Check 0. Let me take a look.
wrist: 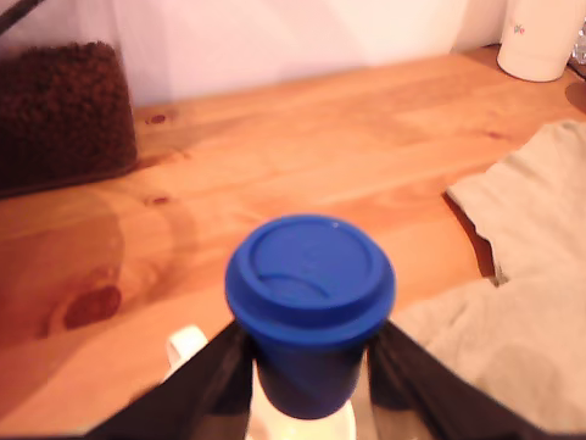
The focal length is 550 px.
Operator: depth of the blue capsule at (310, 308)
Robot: 0.104 metres
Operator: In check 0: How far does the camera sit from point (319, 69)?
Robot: 0.566 metres
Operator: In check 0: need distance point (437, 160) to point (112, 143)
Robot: 0.268 metres
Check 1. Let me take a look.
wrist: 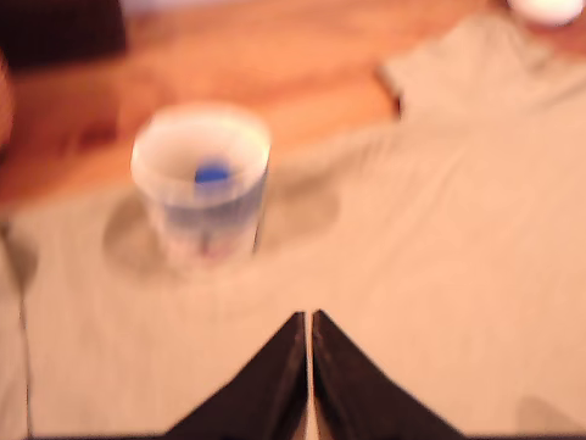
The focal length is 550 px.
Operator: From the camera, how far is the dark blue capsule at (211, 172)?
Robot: 0.357 metres
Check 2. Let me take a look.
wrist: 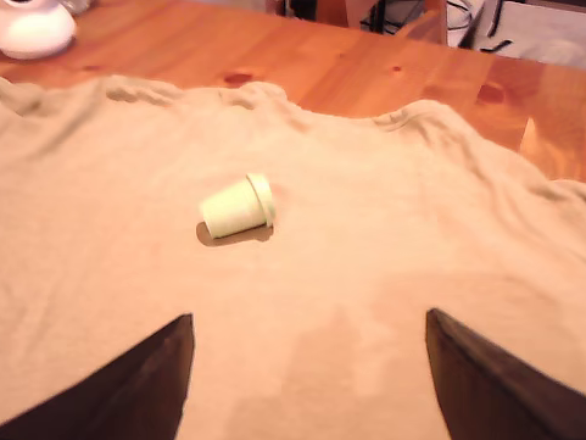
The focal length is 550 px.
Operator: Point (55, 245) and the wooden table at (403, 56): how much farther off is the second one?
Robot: 0.205 metres
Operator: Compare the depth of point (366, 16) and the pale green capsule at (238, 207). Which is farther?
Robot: point (366, 16)
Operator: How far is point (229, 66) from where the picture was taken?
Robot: 0.525 metres
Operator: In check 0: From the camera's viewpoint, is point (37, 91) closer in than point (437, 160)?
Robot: yes
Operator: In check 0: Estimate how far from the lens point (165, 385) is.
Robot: 0.093 metres
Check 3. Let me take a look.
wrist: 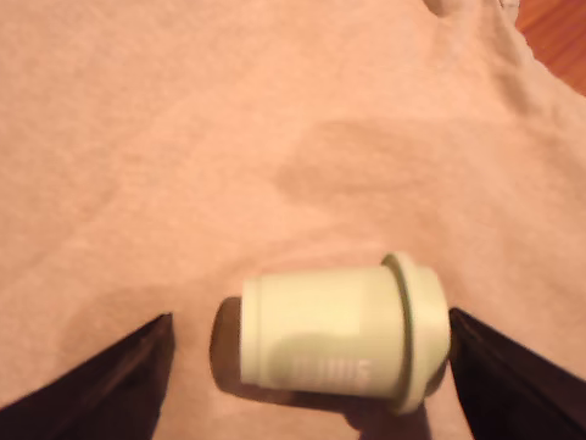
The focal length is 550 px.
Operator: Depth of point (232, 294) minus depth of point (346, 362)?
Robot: 0.021 metres
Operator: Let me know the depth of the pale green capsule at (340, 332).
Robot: 0.118 metres
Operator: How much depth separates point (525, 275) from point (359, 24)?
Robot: 0.026 metres
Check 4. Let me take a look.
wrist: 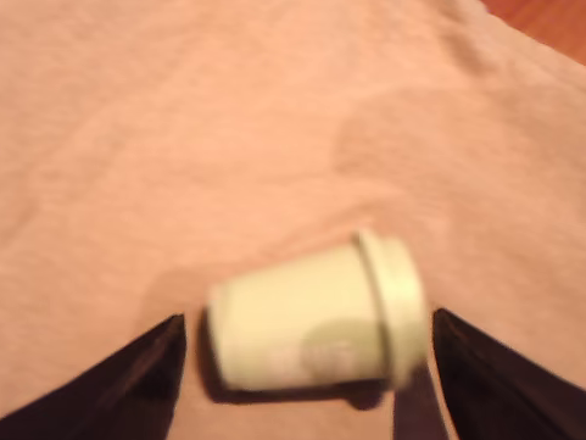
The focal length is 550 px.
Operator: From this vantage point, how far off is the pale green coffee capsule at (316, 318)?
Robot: 0.109 metres
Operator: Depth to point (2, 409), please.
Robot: 0.121 metres
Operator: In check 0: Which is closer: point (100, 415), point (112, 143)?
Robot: point (100, 415)
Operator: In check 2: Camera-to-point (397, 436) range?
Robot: 0.248 metres
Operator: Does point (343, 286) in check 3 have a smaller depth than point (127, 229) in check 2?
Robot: yes
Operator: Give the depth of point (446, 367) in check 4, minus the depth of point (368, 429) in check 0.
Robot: -0.179 metres
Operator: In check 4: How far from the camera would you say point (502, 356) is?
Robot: 0.102 metres
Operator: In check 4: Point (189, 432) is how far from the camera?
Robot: 0.123 metres
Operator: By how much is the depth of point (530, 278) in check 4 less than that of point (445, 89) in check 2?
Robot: 0.341 metres
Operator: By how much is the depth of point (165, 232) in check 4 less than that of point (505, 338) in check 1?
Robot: 0.192 metres
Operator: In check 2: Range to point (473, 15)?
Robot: 1.484 metres
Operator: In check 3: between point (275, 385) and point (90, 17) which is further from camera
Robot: point (90, 17)
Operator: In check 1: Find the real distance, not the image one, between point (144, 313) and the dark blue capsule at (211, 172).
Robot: 0.098 metres
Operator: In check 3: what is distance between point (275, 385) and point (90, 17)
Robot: 0.122 metres
